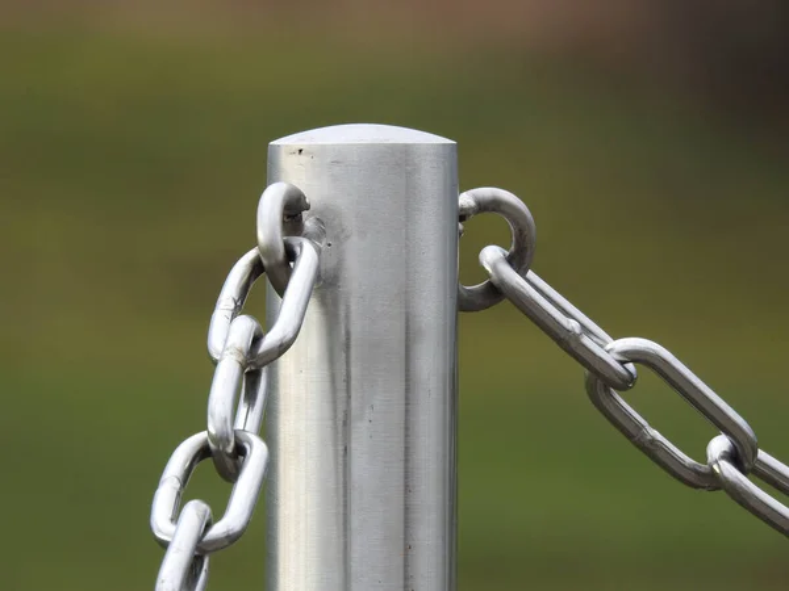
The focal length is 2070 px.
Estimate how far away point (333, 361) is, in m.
0.67
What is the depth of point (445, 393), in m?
0.68
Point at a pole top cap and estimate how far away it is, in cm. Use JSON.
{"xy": [360, 135], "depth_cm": 67.6}
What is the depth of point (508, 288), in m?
0.71
